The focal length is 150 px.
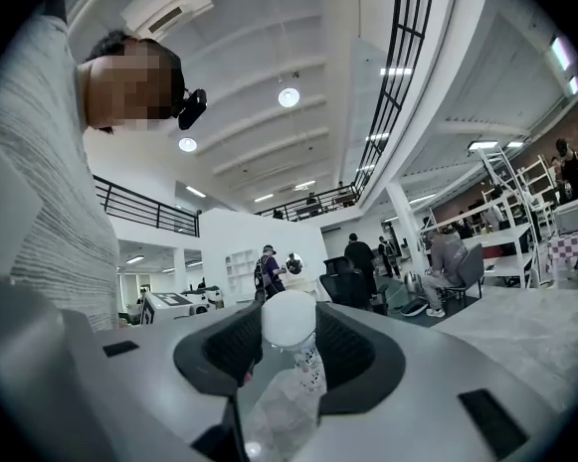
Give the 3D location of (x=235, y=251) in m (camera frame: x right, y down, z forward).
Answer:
(-1.569, 0.614, 4.213)

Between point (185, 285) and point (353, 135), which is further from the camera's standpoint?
point (353, 135)

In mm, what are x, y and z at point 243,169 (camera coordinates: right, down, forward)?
(-2092, -2819, 6387)

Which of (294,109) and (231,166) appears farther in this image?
(231,166)

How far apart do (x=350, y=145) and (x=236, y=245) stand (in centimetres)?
580.1

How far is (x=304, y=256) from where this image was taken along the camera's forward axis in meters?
3.87

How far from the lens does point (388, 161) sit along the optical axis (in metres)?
2.50

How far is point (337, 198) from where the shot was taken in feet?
18.03

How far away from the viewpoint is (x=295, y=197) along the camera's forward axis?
850.6 centimetres

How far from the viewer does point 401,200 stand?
2.65m

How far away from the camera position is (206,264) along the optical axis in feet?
14.11

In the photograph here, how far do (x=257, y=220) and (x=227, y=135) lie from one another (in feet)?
11.32

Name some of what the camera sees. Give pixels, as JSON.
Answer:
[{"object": "round white cap", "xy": [289, 318]}]

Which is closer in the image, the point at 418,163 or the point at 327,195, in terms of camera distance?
the point at 418,163

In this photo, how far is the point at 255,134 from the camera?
499.4cm

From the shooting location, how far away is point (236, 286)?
3.94 m

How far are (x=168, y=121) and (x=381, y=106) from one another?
579.3 cm

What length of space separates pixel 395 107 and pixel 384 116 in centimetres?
40.1
